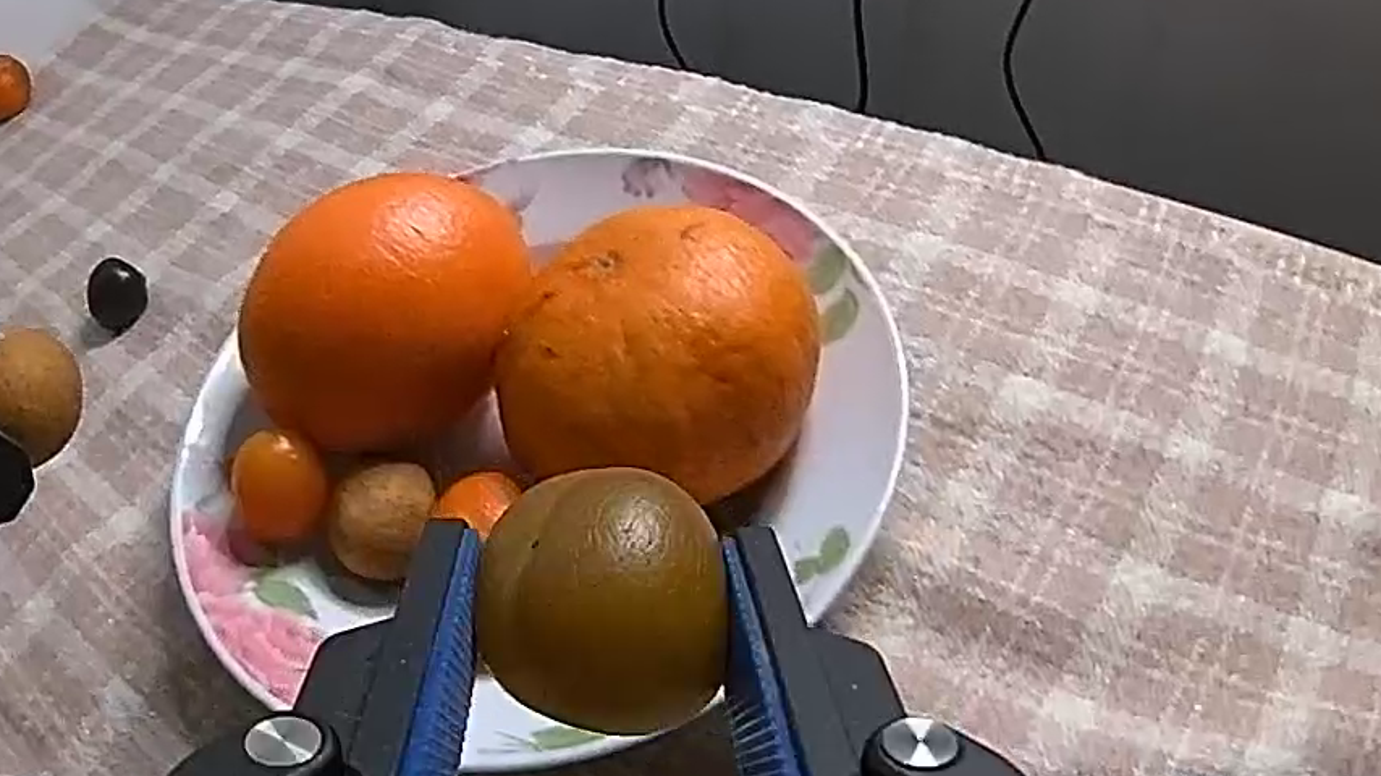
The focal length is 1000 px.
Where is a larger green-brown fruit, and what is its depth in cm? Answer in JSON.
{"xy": [607, 600], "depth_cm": 10.3}
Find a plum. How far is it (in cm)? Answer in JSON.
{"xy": [117, 293], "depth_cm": 32.7}
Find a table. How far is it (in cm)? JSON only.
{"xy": [1310, 576], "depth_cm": 18.2}
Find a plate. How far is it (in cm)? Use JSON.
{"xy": [882, 398], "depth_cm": 21.1}
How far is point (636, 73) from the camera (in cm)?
37.5
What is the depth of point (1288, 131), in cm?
33.8
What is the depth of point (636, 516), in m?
0.110
